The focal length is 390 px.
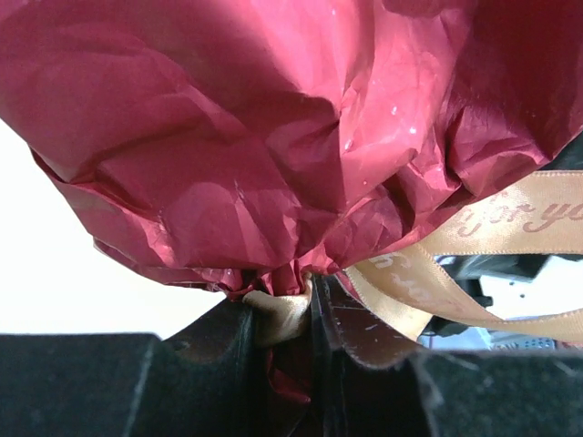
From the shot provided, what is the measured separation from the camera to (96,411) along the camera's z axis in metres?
0.032

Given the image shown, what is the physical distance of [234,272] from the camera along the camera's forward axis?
0.323 feet

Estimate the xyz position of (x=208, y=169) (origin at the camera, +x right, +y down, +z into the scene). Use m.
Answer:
(-0.016, -0.009, 0.075)

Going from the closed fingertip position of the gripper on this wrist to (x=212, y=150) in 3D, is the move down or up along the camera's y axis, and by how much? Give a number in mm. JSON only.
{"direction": "up", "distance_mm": 32}

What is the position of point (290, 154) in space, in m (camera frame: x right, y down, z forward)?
(0.000, -0.011, 0.070)

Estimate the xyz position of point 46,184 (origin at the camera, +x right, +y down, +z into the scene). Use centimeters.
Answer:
(-21.6, -3.0, 34.3)

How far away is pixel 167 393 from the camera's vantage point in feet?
0.150

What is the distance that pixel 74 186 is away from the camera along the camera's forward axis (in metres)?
0.076

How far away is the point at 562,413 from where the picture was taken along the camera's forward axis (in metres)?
0.030

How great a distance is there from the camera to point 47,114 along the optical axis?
6.4 centimetres

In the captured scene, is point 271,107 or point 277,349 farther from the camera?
point 277,349

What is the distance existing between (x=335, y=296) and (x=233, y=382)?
0.040 meters

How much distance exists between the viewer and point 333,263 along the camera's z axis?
107 millimetres

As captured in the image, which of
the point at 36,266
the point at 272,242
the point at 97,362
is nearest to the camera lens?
the point at 97,362

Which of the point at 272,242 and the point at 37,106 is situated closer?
the point at 37,106

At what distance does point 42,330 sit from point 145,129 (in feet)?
0.980

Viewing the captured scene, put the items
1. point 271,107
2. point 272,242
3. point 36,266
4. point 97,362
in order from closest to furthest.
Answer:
point 97,362 → point 271,107 → point 272,242 → point 36,266

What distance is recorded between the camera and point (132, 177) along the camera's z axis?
7.6cm

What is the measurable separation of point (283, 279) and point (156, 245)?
3.4 centimetres

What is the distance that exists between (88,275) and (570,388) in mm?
365

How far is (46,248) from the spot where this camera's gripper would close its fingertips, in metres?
0.266

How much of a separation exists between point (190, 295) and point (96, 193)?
342 mm

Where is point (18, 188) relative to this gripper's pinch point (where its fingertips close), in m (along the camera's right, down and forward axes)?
(-0.227, -0.044, 0.175)

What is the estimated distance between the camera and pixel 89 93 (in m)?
0.062

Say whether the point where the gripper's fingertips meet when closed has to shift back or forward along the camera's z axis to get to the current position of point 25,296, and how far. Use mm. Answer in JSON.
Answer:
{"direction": "forward", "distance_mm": 148}

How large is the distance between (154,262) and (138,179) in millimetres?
21

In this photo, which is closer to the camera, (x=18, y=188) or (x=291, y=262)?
(x=291, y=262)
